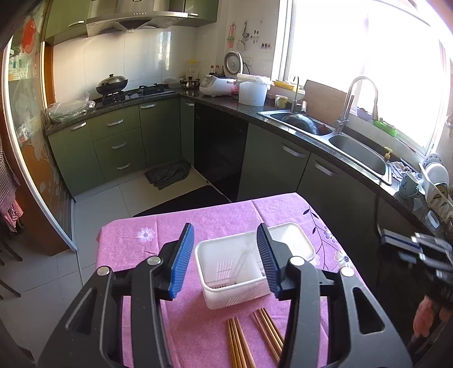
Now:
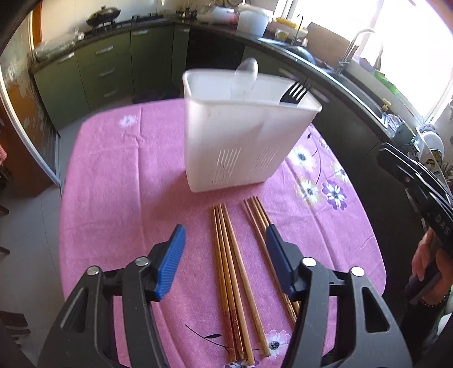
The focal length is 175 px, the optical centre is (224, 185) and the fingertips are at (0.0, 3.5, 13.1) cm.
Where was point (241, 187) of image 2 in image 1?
[251, 301]
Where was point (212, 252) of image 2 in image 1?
[228, 352]
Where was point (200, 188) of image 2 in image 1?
[216, 306]
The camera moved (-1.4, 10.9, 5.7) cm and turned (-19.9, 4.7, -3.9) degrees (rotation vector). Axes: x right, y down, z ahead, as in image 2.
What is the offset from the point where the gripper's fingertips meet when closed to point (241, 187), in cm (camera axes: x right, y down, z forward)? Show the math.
In image 1: (251, 301)
Lens distortion: too large to triangulate
Depth ≈ 27.5 cm
Right of the camera = (x − centre x) × depth ÷ focal length = (241 − 224) × 27.5 ÷ 175 = 2.7 cm
Down from the camera = (y − centre y) × depth ÷ focal length = (187 − 185) × 27.5 ÷ 175 = 0.3 cm
From the fingertips = (right, down, depth) − fingertips = (2.7, 0.3, 27.5) − (0.0, 3.5, 13.1) = (2.7, -3.2, 14.4) cm
Between the fingers? no
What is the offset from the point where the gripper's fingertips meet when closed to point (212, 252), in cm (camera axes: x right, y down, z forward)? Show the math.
In image 1: (228, 352)
Lens distortion: too large to triangulate
Depth ≈ 21.5 cm
Right of the camera ≈ -1.6 cm
Down from the camera ≈ 8.7 cm
From the fingertips = (right, down, depth) − fingertips = (-1.6, 8.7, 21.5) − (0.0, 3.5, 13.1) = (-1.6, 5.2, 8.4) cm
Between the fingers? no
